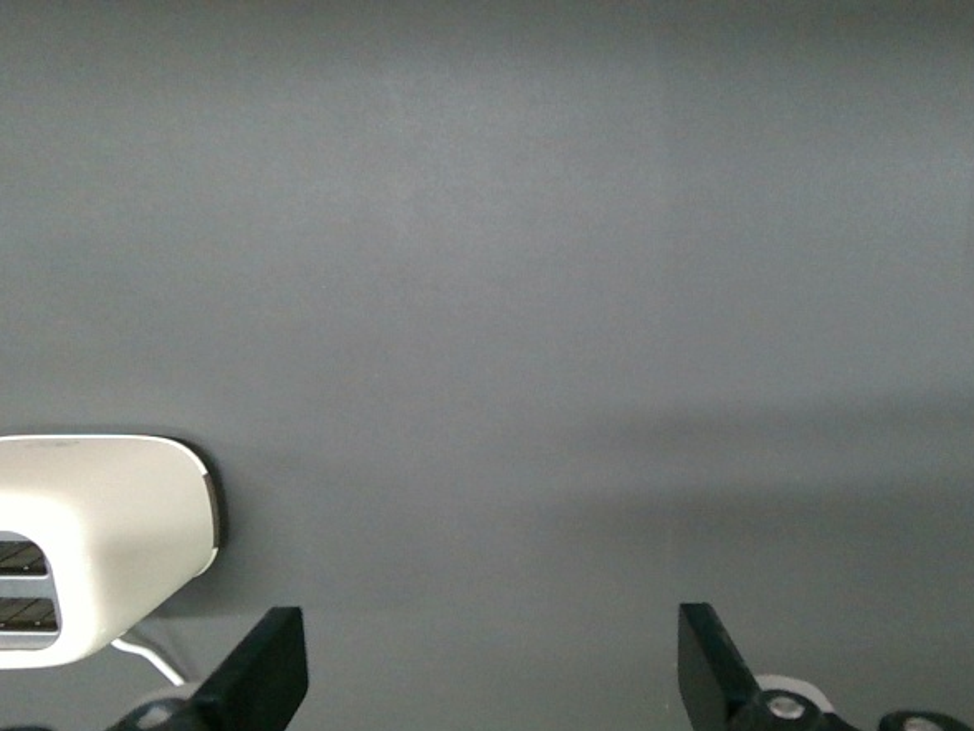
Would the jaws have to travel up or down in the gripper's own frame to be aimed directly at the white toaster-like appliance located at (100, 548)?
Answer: Down
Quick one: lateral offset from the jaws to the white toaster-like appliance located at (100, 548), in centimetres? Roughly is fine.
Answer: Left by 29 centimetres
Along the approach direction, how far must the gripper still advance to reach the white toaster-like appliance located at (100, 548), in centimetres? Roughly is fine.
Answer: 27 centimetres
